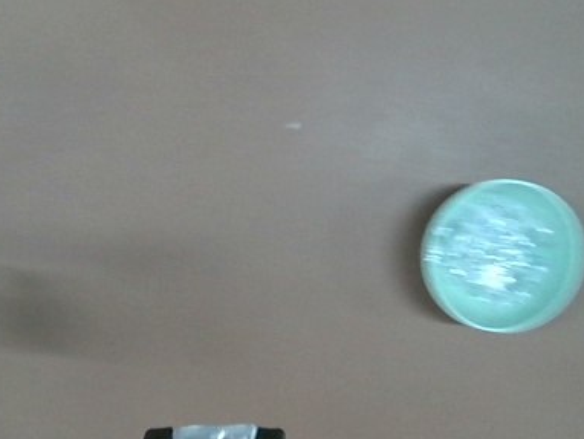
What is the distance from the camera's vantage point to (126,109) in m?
0.555

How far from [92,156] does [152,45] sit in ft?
0.391

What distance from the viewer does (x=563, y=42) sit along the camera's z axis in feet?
1.860

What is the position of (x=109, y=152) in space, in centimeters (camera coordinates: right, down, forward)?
(-17.5, -6.4, 55.7)

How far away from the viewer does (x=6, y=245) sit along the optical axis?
22.01 inches

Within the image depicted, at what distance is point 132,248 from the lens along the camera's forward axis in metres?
0.564

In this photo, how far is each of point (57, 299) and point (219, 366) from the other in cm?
17.3

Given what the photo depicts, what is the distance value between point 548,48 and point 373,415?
38.5 cm

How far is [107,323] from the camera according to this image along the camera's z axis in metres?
0.568

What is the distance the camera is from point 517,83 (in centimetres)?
56.8

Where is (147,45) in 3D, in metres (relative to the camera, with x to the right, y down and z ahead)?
(-0.136, -0.163, 0.552)

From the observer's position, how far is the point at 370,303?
1.892 ft

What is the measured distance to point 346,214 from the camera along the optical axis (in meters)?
0.570

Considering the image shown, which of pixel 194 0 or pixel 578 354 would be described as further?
pixel 578 354

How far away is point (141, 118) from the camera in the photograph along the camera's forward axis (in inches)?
21.90

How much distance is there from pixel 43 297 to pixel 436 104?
1.380 feet

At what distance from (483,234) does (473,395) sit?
0.536 feet

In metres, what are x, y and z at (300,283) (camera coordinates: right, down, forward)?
(0.007, 0.063, 0.573)

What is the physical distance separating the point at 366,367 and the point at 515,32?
344mm
